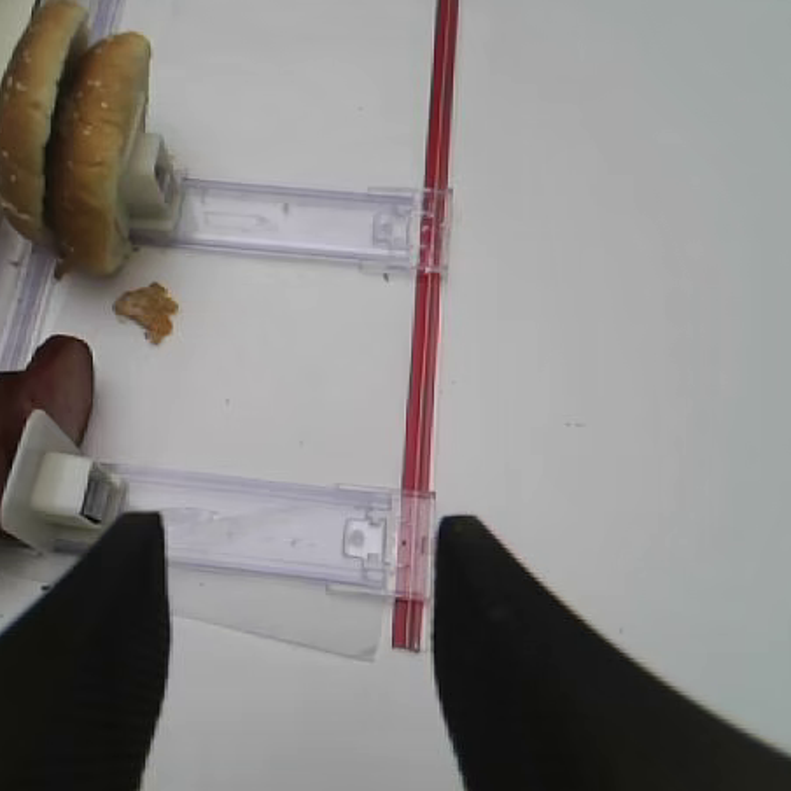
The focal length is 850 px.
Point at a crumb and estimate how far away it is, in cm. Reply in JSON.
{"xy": [147, 305], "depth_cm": 35.1}
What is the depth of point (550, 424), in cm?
32.8
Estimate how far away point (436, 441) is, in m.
0.326
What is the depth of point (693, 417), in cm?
32.7
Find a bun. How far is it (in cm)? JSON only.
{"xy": [55, 39], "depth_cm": 28.6}
